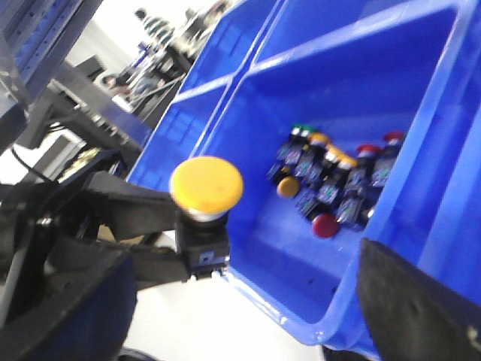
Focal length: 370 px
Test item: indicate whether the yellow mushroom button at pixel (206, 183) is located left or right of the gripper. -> Going by the photo, left.
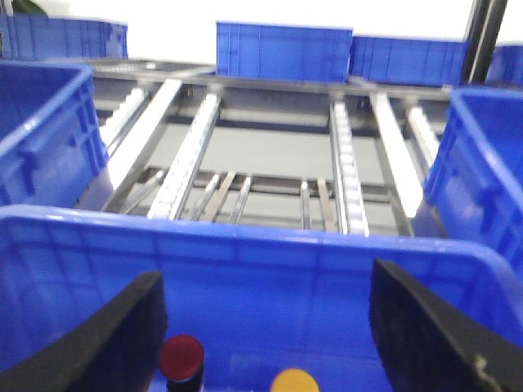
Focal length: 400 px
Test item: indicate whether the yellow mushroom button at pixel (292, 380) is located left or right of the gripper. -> Going by the photo, right.
